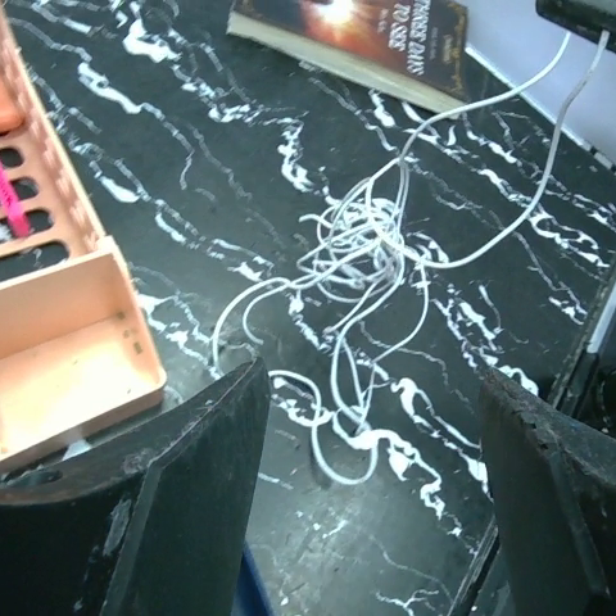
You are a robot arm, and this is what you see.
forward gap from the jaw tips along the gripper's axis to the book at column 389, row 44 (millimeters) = 415
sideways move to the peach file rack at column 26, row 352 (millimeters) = left 198
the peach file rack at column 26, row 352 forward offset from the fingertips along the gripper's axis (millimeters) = 102
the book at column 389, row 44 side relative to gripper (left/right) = right
